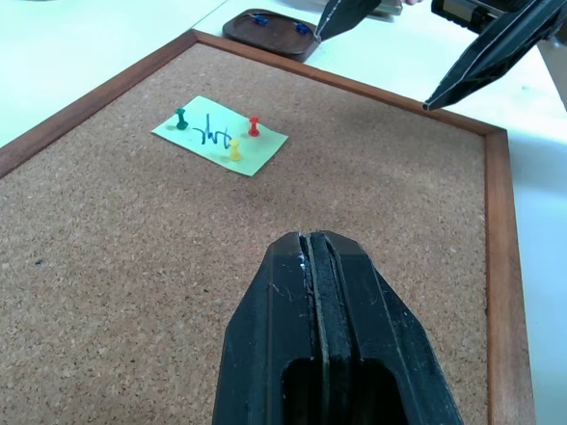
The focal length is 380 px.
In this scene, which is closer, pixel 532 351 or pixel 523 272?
pixel 532 351

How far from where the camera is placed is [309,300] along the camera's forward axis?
0.066 meters

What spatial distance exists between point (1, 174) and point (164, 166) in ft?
0.282

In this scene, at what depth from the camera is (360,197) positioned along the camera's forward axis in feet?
0.762

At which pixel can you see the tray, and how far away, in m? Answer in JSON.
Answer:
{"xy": [277, 34], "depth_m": 0.367}

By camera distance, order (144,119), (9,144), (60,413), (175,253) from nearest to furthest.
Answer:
(60,413) < (175,253) < (9,144) < (144,119)

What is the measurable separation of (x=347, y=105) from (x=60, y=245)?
22.8 centimetres

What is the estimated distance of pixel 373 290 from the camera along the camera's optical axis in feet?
0.224

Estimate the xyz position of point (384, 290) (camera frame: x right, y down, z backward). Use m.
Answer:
(0.019, 0.015, -0.071)

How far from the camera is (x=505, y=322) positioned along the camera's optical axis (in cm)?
18.5

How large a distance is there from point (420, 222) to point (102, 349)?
7.02 inches

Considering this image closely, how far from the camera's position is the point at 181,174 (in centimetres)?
22.2

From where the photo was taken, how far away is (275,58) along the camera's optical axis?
0.333 m

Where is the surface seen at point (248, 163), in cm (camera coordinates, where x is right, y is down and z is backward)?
(-2.2, -3.1, -23.7)

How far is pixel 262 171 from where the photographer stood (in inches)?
9.28

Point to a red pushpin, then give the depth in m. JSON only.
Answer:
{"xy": [255, 126], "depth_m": 0.255}

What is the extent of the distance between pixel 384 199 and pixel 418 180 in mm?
35

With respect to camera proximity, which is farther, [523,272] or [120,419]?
[523,272]

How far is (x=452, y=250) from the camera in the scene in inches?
8.38
